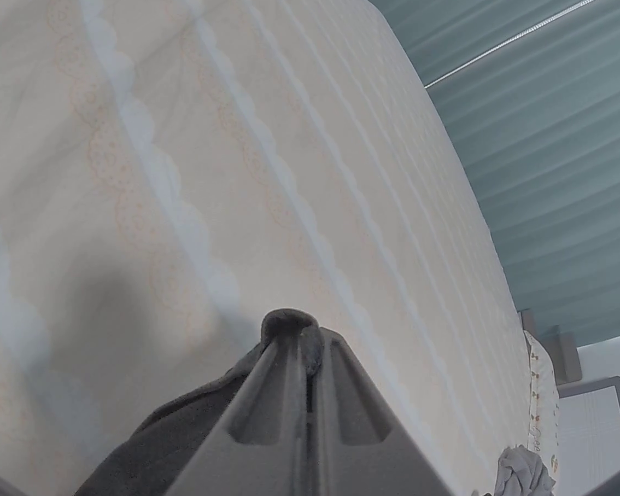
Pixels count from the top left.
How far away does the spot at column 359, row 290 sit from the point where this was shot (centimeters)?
21.1 cm
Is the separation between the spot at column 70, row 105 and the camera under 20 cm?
yep
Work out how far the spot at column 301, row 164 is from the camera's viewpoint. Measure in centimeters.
19.4 cm
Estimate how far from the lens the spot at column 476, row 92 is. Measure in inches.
39.4 in
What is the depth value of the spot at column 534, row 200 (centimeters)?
109.2 cm
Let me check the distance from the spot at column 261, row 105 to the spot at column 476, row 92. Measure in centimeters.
125.7 cm
